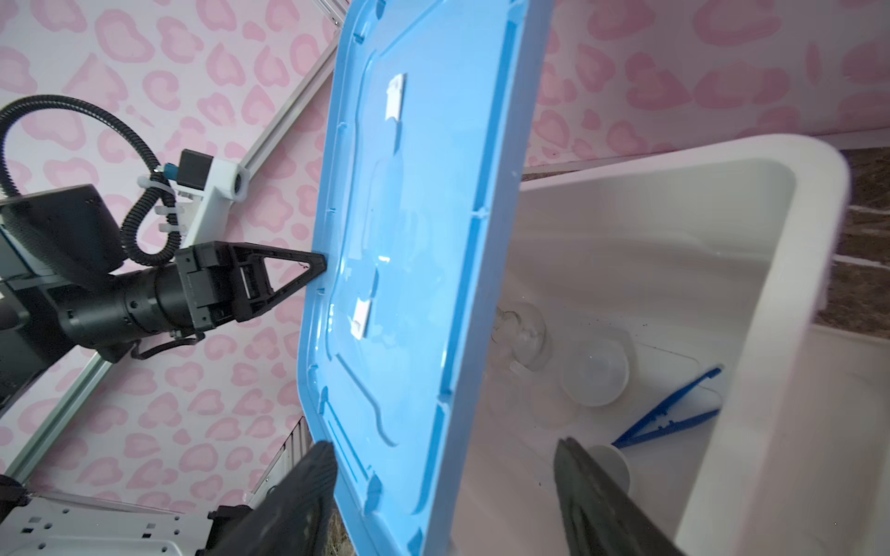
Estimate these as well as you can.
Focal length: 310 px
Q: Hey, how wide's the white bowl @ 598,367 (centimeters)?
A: 6.5 cm
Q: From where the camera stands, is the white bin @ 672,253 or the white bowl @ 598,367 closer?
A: the white bin
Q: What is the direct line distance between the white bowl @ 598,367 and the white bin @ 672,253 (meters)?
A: 0.136 m
